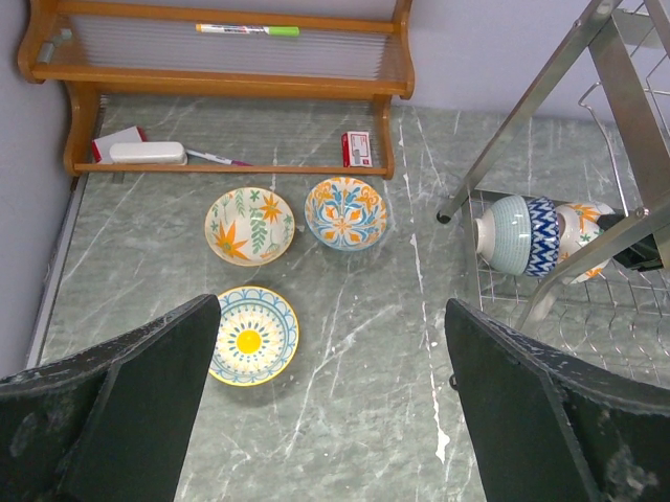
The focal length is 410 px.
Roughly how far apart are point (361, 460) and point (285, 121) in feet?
1.772

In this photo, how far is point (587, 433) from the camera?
0.209 feet

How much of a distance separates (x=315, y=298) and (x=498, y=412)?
1.619 feet

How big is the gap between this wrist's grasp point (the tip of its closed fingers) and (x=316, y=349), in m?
0.423

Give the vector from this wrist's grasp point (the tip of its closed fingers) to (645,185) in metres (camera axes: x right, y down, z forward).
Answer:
(0.220, -0.067, 0.138)

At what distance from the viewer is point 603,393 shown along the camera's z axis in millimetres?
68

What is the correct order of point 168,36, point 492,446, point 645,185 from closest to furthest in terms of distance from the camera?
1. point 492,446
2. point 645,185
3. point 168,36

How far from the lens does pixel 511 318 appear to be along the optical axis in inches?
24.29

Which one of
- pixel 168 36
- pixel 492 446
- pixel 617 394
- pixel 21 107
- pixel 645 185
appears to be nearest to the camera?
pixel 617 394

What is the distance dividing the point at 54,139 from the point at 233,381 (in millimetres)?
435

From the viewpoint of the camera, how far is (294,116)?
0.717 m

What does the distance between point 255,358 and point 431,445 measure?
0.254 m

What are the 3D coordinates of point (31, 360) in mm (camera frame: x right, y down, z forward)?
(-377, 133, 505)

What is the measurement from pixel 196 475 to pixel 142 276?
0.266 meters

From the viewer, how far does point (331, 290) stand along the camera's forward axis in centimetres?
59.6

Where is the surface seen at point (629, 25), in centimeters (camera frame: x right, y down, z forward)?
(25.0, -19.3, 34.3)

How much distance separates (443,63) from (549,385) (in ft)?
2.358

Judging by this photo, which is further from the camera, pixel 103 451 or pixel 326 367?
pixel 326 367

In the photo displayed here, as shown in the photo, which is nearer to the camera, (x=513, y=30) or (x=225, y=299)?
(x=225, y=299)

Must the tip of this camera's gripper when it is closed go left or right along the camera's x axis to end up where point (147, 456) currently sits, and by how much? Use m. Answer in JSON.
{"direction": "left", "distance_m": 0.045}

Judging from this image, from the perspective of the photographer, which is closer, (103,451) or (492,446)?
(103,451)

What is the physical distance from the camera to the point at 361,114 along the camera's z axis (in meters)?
0.741

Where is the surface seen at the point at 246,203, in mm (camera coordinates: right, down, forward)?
(-126, -73, 594)

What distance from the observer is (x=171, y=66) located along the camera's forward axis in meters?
0.650

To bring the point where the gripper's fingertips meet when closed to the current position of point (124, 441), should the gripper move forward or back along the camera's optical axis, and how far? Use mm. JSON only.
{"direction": "back", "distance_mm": 64}

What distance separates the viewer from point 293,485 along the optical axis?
48.6 centimetres

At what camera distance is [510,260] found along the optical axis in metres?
0.546
